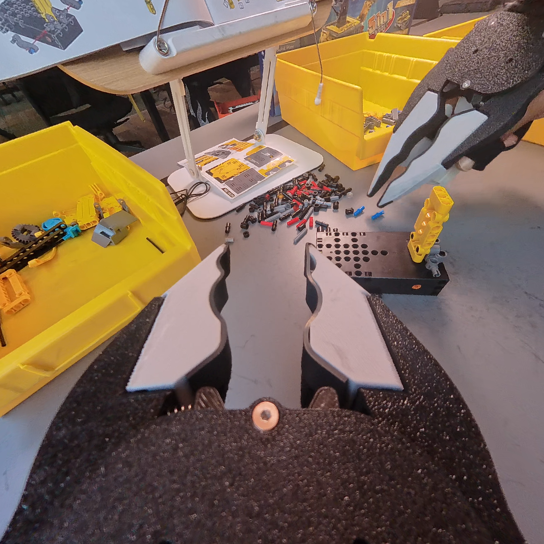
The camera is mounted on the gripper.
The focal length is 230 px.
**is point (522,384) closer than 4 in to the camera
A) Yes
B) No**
B

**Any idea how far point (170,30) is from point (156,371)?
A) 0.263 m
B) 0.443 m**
A

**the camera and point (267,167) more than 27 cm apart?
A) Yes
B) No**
A

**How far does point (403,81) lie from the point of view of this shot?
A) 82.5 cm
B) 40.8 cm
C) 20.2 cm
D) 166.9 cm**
B

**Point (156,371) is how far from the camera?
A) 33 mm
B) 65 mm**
B

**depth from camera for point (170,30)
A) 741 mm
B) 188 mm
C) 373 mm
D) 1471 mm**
B

